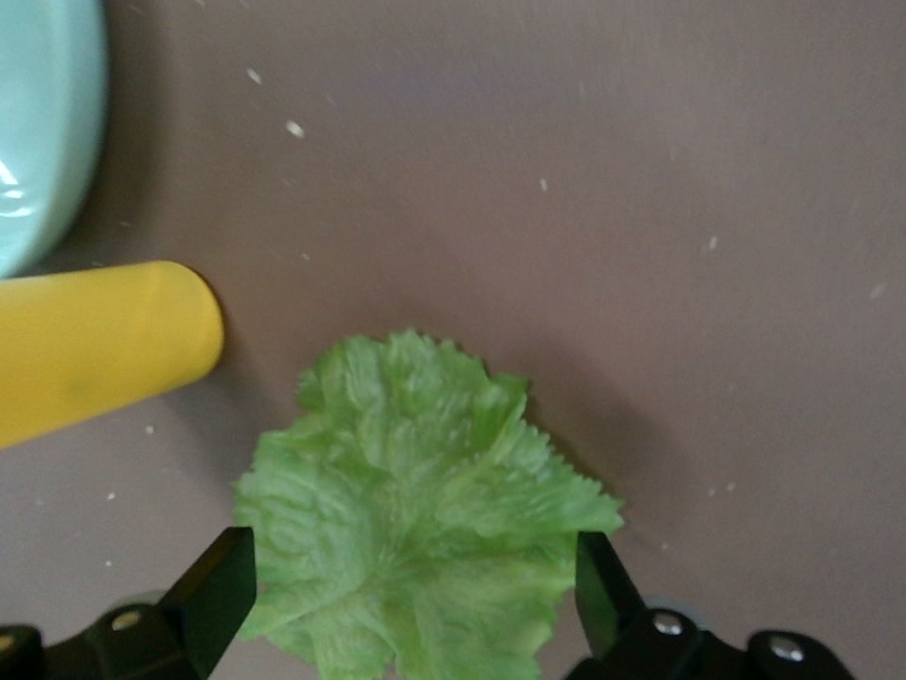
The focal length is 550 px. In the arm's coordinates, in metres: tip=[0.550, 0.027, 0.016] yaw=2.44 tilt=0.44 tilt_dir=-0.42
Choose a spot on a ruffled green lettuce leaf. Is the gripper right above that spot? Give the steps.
Ruffled green lettuce leaf: at (416, 523)
Going straight down, the gripper lands at: (429, 531)
Error right in the image ≈ -0.005 m
Error up in the image ≈ 0.001 m
Image right, in the arm's axes = (cos(yaw), sin(yaw)) = (cos(2.44), sin(2.44)) = (-0.764, 0.645)
Image up, in the arm's axes = (-sin(yaw), cos(yaw)) = (-0.645, -0.764)
Move = error right × image right + error up × image up = -0.005 × (-0.764, 0.645) + 0.001 × (-0.645, -0.764) = (0.003, -0.004) m
New position = tip + move = (0.550, 0.027) + (0.003, -0.004) = (0.553, 0.023) m
Distance to move = √(0.003² + (-0.004)²) = 0.005 m
Lined up (within 0.02 m)? 0.005 < 0.02, so yes
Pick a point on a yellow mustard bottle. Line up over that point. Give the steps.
Yellow mustard bottle: at (98, 349)
Going straight down, the gripper lands at: (429, 531)
Error right in the image ≈ -0.087 m
Error up in the image ≈ 0.059 m
Image right, in the arm's axes = (cos(yaw), sin(yaw)) = (cos(2.44), sin(2.44)) = (-0.764, 0.645)
Image up, in the arm's axes = (-sin(yaw), cos(yaw)) = (-0.645, -0.764)
Move = error right × image right + error up × image up = -0.087 × (-0.764, 0.645) + 0.059 × (-0.645, -0.764) = (0.028, -0.101) m
New position = tip + move = (0.550, 0.027) + (0.028, -0.101) = (0.578, -0.074) m
Distance to move = √(0.028² + (-0.101)²) = 0.105 m
Lined up already (within 0.02 m)? 0.105 ≥ 0.02, so no
